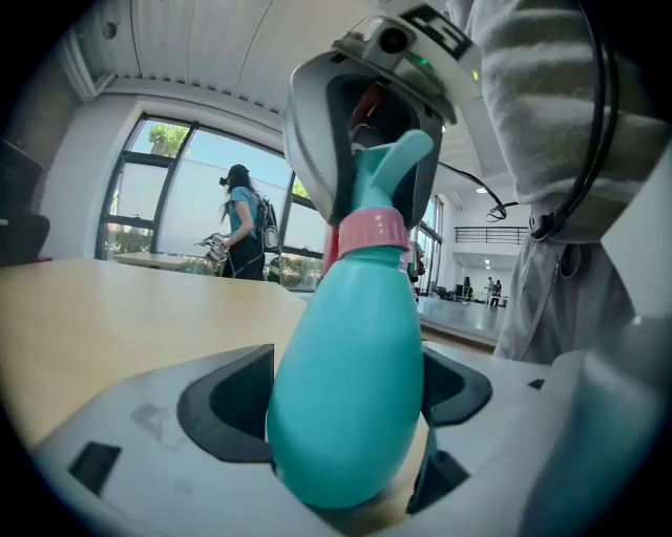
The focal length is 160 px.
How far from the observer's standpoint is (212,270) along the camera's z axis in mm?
1829

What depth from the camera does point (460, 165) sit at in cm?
197.8

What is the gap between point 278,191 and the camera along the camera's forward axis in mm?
2303

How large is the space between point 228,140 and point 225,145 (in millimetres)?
103

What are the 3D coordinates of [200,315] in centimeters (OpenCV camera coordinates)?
(-28.4, 9.7, 25.8)

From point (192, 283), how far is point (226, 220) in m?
1.91

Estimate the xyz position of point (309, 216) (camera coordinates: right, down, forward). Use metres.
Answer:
(-0.506, -0.893, 2.655)

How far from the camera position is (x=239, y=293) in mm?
493

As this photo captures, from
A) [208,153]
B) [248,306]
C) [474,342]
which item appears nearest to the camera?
[248,306]

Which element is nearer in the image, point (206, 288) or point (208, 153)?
point (206, 288)

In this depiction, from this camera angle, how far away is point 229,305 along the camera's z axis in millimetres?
357

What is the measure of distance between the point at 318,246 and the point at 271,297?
2382 millimetres

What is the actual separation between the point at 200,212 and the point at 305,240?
1.65 metres

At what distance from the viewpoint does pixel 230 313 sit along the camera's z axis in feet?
1.03

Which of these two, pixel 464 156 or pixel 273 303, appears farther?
pixel 464 156

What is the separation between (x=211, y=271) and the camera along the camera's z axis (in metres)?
1.82

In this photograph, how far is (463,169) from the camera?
2036 mm
